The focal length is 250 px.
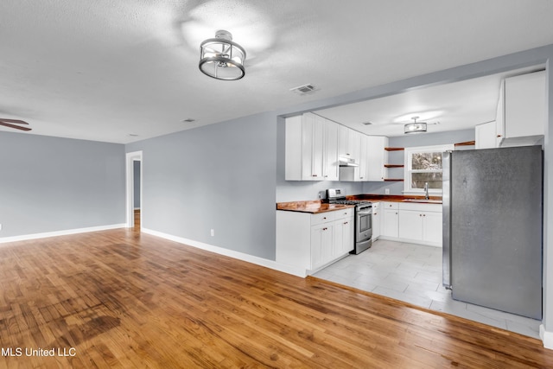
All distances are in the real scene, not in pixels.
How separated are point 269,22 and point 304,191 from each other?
322 cm

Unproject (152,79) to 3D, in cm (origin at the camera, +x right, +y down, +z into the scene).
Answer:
(-143, -120, 286)

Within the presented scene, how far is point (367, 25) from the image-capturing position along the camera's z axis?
1.85 metres

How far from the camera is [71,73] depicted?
2688 mm

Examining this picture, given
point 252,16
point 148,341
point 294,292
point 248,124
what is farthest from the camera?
point 248,124

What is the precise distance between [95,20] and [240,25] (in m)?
1.04

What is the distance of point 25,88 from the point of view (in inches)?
121

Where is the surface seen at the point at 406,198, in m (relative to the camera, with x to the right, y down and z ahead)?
(3.18, 0.34, 6.08)

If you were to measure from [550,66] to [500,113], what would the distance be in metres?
0.76

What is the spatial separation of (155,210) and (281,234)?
406 centimetres

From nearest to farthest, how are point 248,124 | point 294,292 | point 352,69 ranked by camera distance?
point 352,69 < point 294,292 < point 248,124

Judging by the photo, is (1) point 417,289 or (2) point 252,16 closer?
(2) point 252,16

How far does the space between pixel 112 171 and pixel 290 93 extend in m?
6.42

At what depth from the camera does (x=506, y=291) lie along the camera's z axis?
2.60m

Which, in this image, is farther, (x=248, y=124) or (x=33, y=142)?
(x=33, y=142)

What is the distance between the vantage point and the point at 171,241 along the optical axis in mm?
5695

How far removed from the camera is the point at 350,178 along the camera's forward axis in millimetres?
5555

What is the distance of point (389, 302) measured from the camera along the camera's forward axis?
2.84 metres

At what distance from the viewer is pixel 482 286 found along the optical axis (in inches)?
108

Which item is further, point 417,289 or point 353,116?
point 353,116

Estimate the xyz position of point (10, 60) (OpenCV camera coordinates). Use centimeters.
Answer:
(-252, -118, 236)

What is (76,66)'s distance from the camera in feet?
8.28

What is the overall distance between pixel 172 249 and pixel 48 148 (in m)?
4.32
